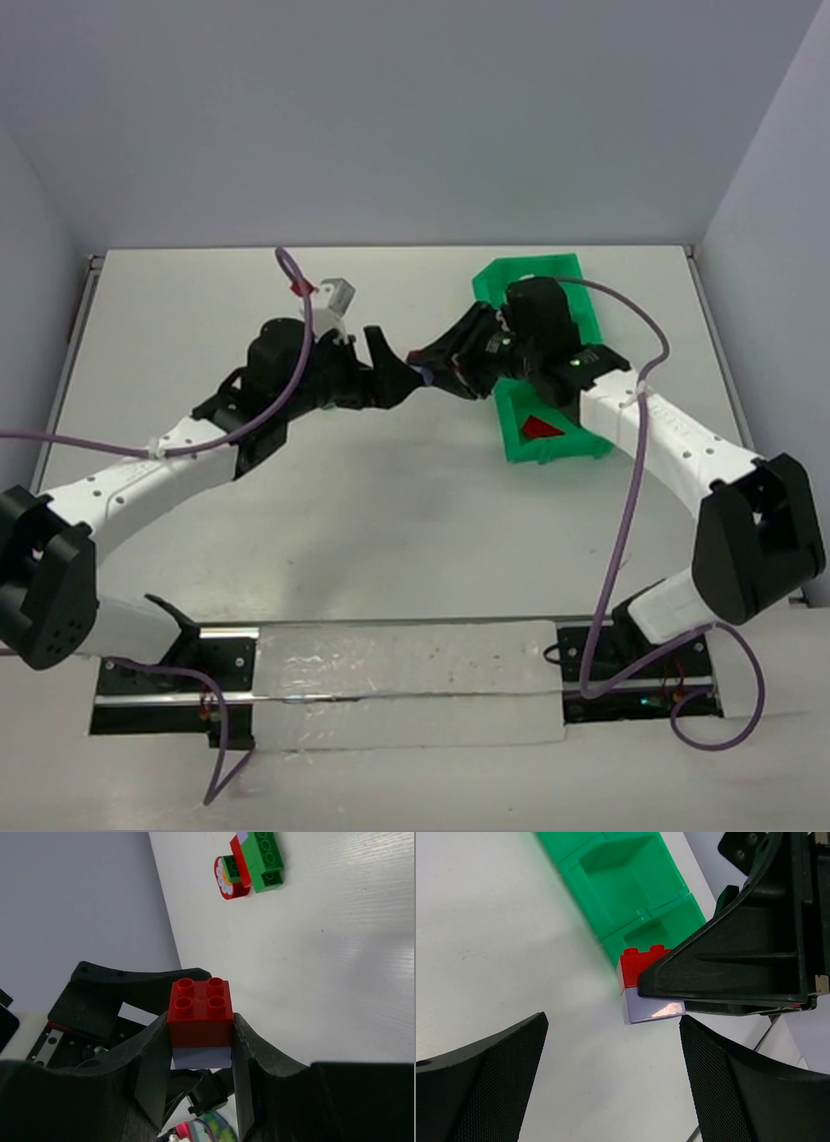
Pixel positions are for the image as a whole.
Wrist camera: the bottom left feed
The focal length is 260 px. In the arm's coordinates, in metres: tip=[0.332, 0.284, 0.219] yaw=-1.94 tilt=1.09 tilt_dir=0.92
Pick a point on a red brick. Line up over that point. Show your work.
Red brick: pixel (201, 1012)
Going straight down, the gripper lands at: (399, 944)
Gap right in the image ~ 0.013 m (measured in the arm's xy plane; from this camera angle, the point appears left of the landing spot)
Gap up in the image ~ 0.017 m (measured in the arm's xy plane; from this camera angle, the point appears below the landing spot)
Image right, in the arm's axes = (cos(yaw), sin(yaw)) = (cos(-1.94), sin(-1.94)) = (-0.361, -0.933)
Image up, in the arm's axes = (-sin(yaw), cos(yaw)) = (0.933, -0.361)
Move = gap right * image right + gap up * image up = 0.013 * (-0.361, -0.933) + 0.017 * (0.933, -0.361) = (0.011, -0.018) m
Target = tip + move = (0.332, 0.284) + (0.011, -0.018) = (0.343, 0.266) m
Length of the move = sqrt(0.011**2 + (-0.018)**2) = 0.021 m
Already lined up (within 0.02 m)? 0.021 >= 0.02, so no
